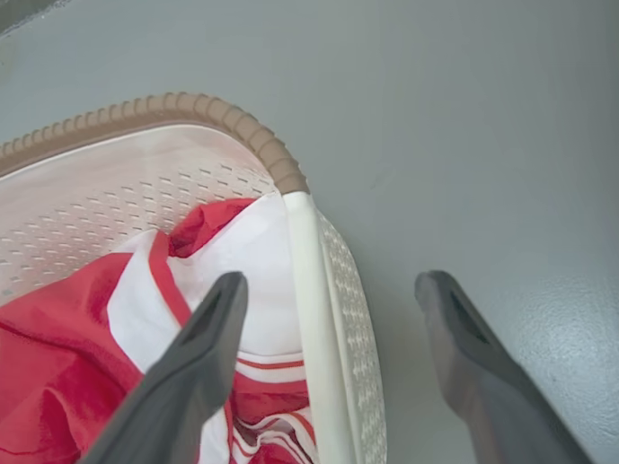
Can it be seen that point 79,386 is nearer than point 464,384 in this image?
No

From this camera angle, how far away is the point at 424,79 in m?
0.291

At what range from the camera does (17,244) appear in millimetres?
283

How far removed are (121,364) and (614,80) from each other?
1.051ft

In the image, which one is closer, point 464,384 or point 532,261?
point 464,384

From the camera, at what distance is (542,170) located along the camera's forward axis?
26.1 cm

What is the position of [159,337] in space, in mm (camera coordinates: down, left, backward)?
(52, 74, -217)

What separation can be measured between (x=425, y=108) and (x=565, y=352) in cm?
17.1

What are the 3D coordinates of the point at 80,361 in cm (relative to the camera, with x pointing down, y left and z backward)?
(7.4, 13.1, -24.9)

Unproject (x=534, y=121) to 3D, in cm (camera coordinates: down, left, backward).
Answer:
(-6.7, -13.7, -26.5)

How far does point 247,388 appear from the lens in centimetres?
22.8

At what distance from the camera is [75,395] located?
9.31 inches

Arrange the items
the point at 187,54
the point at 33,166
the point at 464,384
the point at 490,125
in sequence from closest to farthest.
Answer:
the point at 464,384
the point at 33,166
the point at 490,125
the point at 187,54

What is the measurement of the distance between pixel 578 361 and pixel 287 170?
0.661 feet

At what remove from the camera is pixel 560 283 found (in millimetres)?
250

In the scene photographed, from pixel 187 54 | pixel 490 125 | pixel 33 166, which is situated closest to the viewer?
pixel 33 166

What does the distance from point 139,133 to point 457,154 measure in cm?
18.9

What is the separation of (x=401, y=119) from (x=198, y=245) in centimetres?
15.6

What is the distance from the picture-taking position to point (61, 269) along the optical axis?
31.2 centimetres

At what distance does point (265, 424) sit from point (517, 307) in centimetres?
15.8

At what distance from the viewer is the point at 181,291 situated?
24.6 cm

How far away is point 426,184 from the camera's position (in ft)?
0.931
